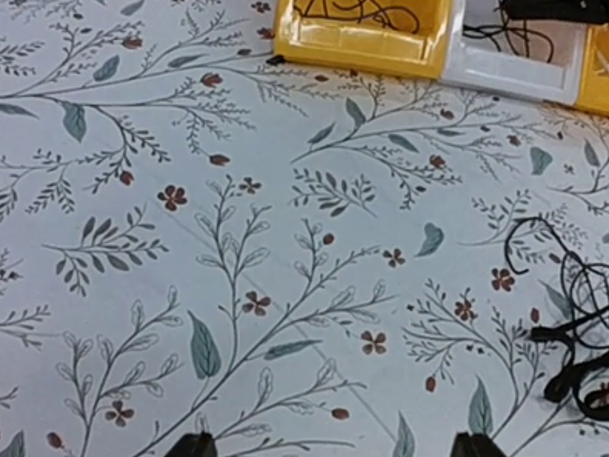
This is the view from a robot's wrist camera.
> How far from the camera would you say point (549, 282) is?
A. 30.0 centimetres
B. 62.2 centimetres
A. 30.0 centimetres
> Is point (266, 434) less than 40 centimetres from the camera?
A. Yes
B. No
A. Yes
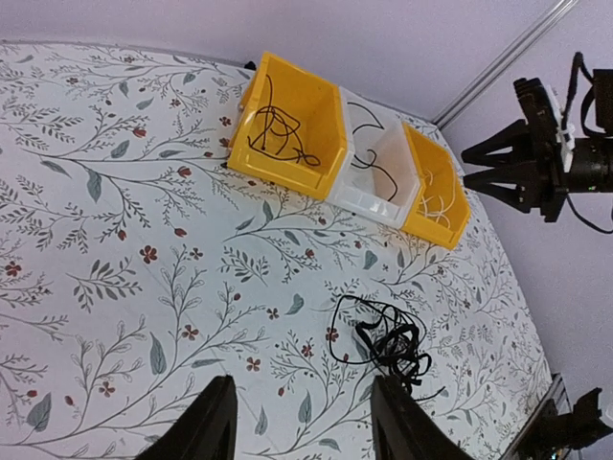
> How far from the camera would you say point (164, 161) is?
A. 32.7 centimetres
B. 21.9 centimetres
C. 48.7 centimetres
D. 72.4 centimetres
A. 32.7 centimetres
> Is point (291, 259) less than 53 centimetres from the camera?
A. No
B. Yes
B. Yes
